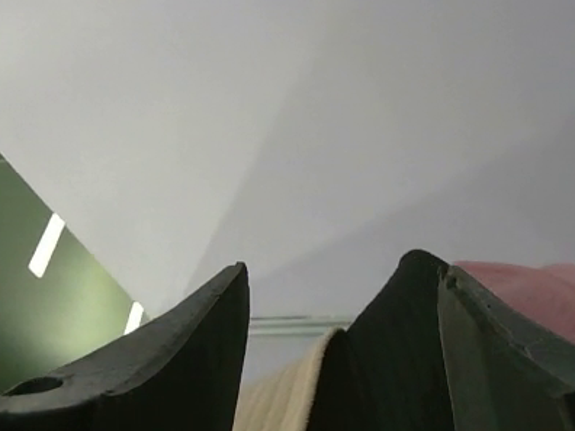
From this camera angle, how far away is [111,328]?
1.490 m

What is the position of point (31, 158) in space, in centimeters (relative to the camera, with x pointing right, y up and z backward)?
(-33.1, 7.4, -77.6)

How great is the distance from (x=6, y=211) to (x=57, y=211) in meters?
0.296

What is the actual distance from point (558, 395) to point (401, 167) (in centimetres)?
65.3

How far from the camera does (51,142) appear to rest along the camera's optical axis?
74.6 cm

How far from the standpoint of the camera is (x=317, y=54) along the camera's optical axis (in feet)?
1.903

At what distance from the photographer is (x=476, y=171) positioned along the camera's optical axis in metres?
0.695

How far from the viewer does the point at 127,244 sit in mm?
930

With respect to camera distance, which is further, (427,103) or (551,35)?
(427,103)

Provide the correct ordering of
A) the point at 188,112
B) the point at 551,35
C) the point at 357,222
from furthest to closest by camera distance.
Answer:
the point at 357,222, the point at 188,112, the point at 551,35

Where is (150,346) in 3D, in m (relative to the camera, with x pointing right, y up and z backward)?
(-0.022, -0.021, -0.095)

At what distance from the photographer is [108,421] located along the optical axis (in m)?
0.065

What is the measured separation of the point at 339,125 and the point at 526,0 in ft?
0.798

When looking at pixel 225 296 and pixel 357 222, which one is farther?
pixel 357 222

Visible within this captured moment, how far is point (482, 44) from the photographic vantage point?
1.783 feet

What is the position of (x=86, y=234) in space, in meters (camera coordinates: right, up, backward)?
(-0.308, -0.030, -0.913)

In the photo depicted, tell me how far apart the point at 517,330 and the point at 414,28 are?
1.618 feet

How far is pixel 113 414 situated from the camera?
0.067 meters

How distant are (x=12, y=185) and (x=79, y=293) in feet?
1.284

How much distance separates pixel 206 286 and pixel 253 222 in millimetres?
714

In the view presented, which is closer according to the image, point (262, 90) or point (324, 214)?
point (262, 90)

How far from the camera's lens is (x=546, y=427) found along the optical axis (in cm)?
6.8

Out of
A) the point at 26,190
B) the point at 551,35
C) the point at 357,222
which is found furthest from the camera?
the point at 26,190
